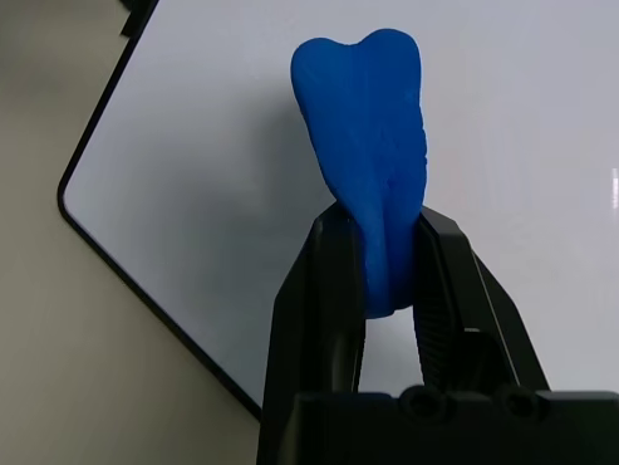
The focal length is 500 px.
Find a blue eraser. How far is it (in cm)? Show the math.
Pixel: (358, 91)
Endpoints: (352, 46), (389, 313)
Apparent size = sqrt((389 - 352)**2 + (313 - 46)**2) = 270 px
Physical size ~ 6.4 cm
Depth = focal length * physical size / apparent size = 500 * 6.4 / 270 = 11.9 cm
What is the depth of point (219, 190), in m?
0.22
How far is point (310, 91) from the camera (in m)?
0.11
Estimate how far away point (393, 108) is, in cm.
11.6
